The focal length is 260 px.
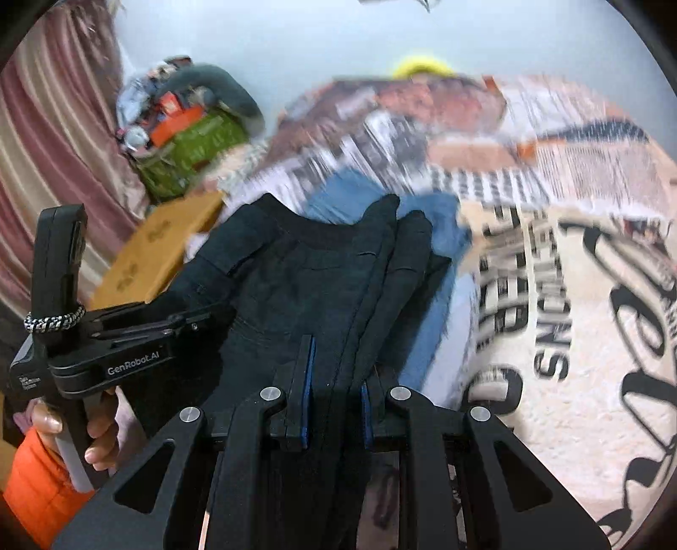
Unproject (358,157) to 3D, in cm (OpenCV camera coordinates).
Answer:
(3.8, -16.8, 32.8)

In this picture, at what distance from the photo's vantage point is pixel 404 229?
169 millimetres

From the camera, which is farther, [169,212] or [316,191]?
[169,212]

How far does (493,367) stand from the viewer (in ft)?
0.356

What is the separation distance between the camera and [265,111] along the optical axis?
117.3 cm

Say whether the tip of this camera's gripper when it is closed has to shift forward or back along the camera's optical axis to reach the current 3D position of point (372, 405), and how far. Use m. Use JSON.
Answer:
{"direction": "back", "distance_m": 0.052}

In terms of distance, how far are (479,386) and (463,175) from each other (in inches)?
10.13

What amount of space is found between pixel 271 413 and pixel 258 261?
165 mm

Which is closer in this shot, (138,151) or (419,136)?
(419,136)

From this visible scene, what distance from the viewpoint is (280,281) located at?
8.23 inches

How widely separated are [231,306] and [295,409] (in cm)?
14.1

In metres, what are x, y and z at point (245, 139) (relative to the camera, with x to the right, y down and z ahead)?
(-0.479, -0.794, 1.271)

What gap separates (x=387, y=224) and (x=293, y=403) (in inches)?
5.36

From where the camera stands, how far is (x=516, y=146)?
0.787 ft

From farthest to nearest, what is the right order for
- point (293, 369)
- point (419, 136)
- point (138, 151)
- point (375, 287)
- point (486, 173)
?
point (138, 151)
point (419, 136)
point (486, 173)
point (375, 287)
point (293, 369)

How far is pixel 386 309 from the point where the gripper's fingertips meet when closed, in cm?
3.5

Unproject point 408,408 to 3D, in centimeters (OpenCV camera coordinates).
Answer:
(2.4, 3.9, 7.0)

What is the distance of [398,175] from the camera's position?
0.981ft

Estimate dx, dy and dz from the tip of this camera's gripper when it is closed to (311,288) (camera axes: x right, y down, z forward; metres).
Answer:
(-0.015, -0.031, 0.067)

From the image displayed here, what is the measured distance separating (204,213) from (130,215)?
111.9 centimetres

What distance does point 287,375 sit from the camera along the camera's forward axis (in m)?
0.089

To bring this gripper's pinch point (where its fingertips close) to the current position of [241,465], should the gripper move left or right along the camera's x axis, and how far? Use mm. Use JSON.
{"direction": "left", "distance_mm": 22}

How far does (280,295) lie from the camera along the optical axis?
0.202 metres

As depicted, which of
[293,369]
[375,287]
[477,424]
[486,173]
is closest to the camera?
[477,424]

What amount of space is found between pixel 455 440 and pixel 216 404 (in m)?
0.156

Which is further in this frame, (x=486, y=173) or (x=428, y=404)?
(x=486, y=173)

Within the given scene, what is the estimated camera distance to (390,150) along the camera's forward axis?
30.9cm
